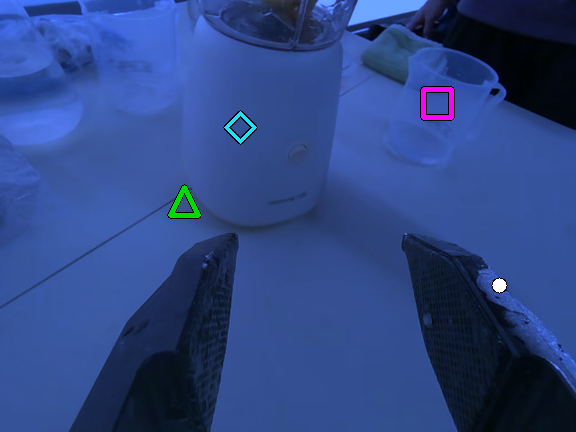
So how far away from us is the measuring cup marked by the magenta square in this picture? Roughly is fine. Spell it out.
thirty-nine centimetres
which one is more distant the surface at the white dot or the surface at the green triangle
the surface at the green triangle
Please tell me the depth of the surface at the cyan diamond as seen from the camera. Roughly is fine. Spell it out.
twenty-five centimetres
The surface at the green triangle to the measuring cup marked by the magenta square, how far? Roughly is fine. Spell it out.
twenty-nine centimetres
